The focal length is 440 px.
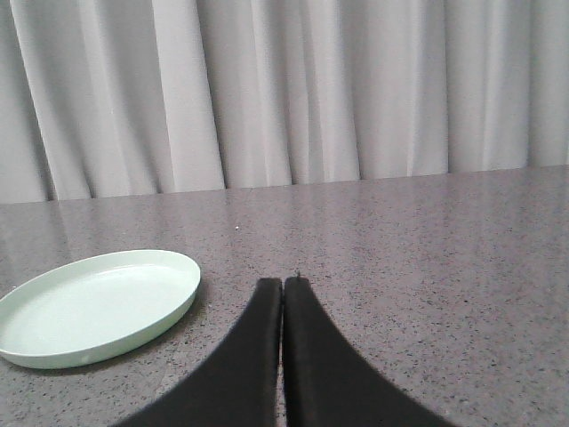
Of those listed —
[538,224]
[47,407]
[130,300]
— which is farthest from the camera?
[538,224]

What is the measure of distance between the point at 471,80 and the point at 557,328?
0.516 meters

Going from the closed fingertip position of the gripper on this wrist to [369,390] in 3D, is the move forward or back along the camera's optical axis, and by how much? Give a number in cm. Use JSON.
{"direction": "back", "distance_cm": 5.2}

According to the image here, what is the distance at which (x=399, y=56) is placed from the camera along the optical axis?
0.746 m

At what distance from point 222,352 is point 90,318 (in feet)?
1.181

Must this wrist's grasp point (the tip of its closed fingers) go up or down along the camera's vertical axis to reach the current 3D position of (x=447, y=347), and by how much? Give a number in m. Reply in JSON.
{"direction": "down", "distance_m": 0.080}

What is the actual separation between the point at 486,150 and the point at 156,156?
22.95 inches

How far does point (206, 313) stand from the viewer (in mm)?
394

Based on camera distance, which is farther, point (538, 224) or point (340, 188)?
point (340, 188)

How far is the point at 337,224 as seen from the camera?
58.0 centimetres

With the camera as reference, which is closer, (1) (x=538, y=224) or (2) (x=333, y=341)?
(2) (x=333, y=341)

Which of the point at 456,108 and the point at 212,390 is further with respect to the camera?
the point at 456,108

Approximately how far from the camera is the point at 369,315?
0.374m

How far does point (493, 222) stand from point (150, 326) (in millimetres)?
426

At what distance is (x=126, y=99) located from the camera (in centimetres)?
76.1

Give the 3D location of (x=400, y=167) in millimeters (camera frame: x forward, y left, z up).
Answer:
(797, -213, 56)

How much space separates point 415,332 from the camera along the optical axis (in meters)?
0.347

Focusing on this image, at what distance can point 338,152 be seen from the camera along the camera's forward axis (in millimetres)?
797

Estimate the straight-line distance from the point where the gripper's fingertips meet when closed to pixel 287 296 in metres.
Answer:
0.018

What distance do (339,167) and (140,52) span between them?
1.304 ft

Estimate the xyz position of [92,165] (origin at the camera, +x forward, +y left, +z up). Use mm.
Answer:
(796, 344, 61)

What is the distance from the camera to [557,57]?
2.364 feet

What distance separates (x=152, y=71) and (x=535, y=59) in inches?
25.33

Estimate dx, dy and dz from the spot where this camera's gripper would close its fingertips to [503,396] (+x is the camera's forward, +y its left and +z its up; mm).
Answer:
(155, -138, -94)

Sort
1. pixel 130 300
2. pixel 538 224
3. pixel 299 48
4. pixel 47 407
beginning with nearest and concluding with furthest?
pixel 47 407 → pixel 130 300 → pixel 538 224 → pixel 299 48

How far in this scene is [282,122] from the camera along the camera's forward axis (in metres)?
0.788

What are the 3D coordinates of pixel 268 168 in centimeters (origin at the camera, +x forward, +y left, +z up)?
(79.9, 2.5, 5.5)
